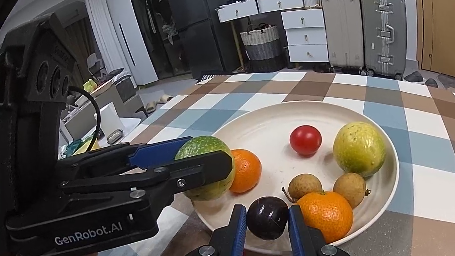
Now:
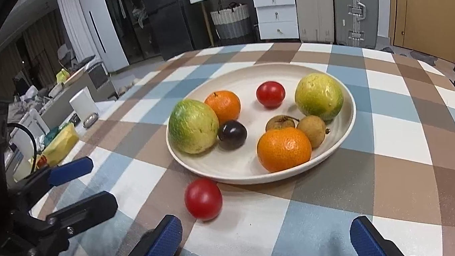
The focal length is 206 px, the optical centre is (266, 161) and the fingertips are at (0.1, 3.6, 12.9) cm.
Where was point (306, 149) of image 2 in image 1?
[350, 219]
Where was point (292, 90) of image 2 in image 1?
[329, 138]
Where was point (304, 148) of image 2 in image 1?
[348, 219]
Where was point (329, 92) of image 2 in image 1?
[372, 147]
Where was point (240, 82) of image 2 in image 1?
[273, 120]
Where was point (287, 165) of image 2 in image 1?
[329, 238]
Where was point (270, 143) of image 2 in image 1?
[312, 211]
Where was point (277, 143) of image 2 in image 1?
[320, 212]
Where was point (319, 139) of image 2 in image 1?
[358, 199]
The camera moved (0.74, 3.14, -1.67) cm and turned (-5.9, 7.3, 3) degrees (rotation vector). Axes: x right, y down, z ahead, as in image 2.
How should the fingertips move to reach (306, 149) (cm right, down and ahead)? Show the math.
In image 1: (350, 219)
Lens distortion: too large to triangulate
Depth by eye ≈ 14.4 cm
Right of the camera = (x − centre x) × depth ÷ focal length = (306 − 266) × 14.4 ÷ 206 = 2.8 cm
Down from the camera = (y − centre y) × depth ÷ focal length = (149 − 161) × 14.4 ÷ 206 = -0.8 cm
Offset = (right, down, depth) − fingertips = (2.8, -0.8, 14.4) − (0.1, 3.6, 12.9) = (2.7, -4.4, 1.5) cm
Between the fingers? no
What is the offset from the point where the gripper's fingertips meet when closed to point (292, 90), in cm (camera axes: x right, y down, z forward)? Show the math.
In image 1: (329, 138)
Lens distortion: too large to triangulate
Depth by eye ≈ 24.5 cm
Right of the camera ≈ 3.2 cm
Down from the camera ≈ -8.8 cm
Offset = (right, down, depth) − fingertips = (3.2, -8.8, 24.5) − (0.1, 3.6, 12.9) = (3.1, -12.4, 11.6) cm
Between the fingers? no
